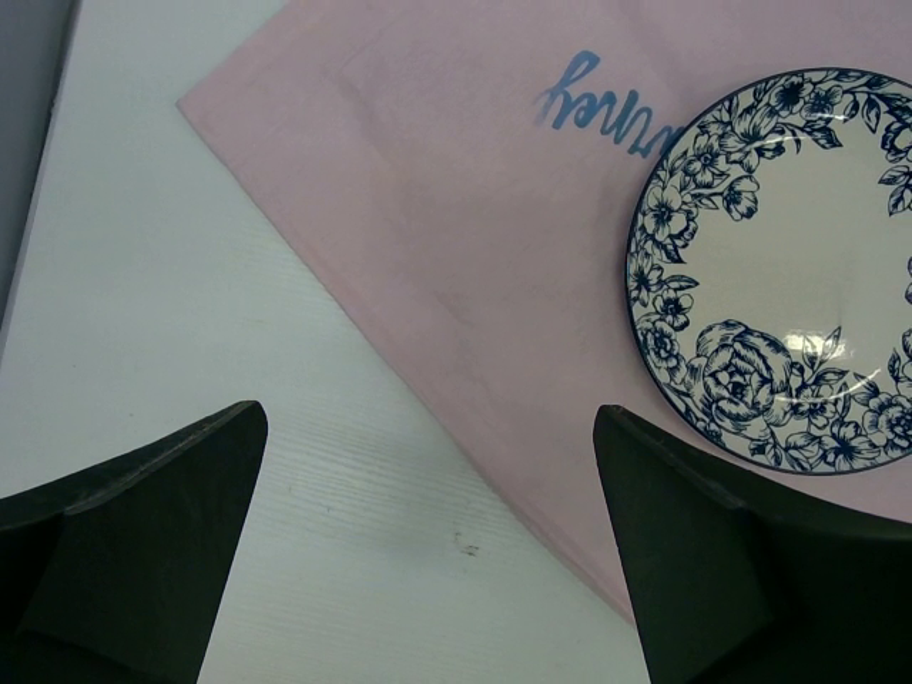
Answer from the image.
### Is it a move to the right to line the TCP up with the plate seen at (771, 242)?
Yes.

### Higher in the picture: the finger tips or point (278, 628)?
The finger tips.

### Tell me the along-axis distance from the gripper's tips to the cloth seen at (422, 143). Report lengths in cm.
20.2 cm.

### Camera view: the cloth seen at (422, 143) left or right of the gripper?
Left.

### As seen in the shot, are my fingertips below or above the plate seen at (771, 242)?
Below.

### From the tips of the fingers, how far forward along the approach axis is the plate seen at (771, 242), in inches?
6.4 in.

